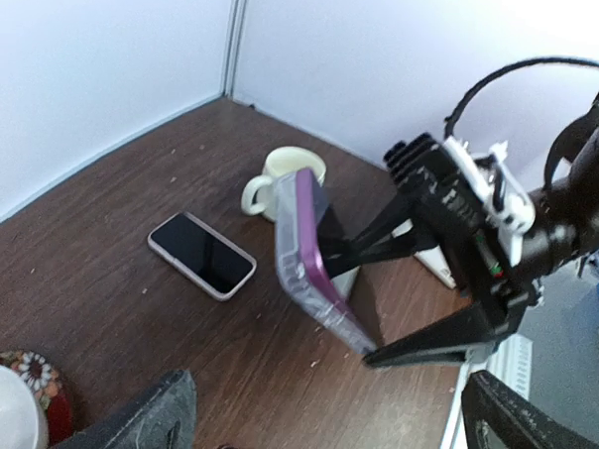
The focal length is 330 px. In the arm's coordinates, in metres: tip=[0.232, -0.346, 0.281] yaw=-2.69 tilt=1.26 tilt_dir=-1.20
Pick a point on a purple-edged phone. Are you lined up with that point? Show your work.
Purple-edged phone: pixel (304, 211)
Where the gripper would land, going straight down: below the image
Gap right in the image ≈ -0.011 m
Gap up in the image ≈ 0.084 m
Image right, in the arm's axes = (cos(yaw), sin(yaw)) = (cos(-2.69), sin(-2.69)) = (-0.900, -0.436)
Image up, in the arm's axes = (-sin(yaw), cos(yaw)) = (0.436, -0.900)
Move = gap right × image right + gap up × image up = -0.011 × (-0.900, -0.436) + 0.084 × (0.436, -0.900) = (0.047, -0.071) m
New position = tip + move = (0.232, -0.346) + (0.047, -0.071) = (0.279, -0.417) m
Distance to move = √(0.047² + (-0.071)²) = 0.085 m
Lined up (within 0.02 m)? 0.085 ≥ 0.02, so no
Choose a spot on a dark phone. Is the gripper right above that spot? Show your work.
Dark phone: pixel (210, 256)
Where the gripper would land, going straight down: below the image
Gap right in the image ≈ -0.102 m
Gap up in the image ≈ 0.253 m
Image right, in the arm's axes = (cos(yaw), sin(yaw)) = (cos(-2.69), sin(-2.69)) = (-0.900, -0.436)
Image up, in the arm's axes = (-sin(yaw), cos(yaw)) = (0.436, -0.900)
Move = gap right × image right + gap up × image up = -0.102 × (-0.900, -0.436) + 0.253 × (0.436, -0.900) = (0.202, -0.183) m
New position = tip + move = (0.232, -0.346) + (0.202, -0.183) = (0.434, -0.529) m
Distance to move = √(0.202² + (-0.183)²) = 0.273 m
Lined up (within 0.02 m)? 0.273 ≥ 0.02, so no
